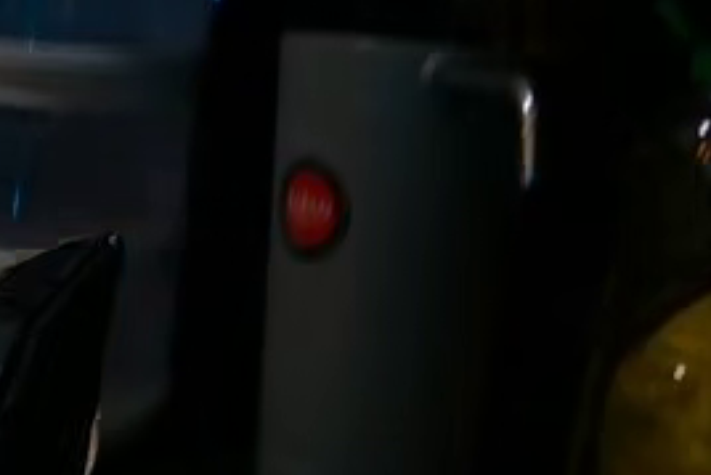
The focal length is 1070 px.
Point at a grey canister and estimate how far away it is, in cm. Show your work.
Pixel: (404, 136)
Endpoints: (269, 283), (499, 298)
Size in pixels = √((499 − 269)² + (298 − 283)²) = 230 px
Physical size ≈ 11.2 cm
Depth = focal length × physical size / size in pixels = 1070 × 11.2 / 230 = 52.1 cm
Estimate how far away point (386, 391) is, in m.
0.499
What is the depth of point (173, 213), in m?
0.629
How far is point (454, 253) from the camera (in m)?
0.496
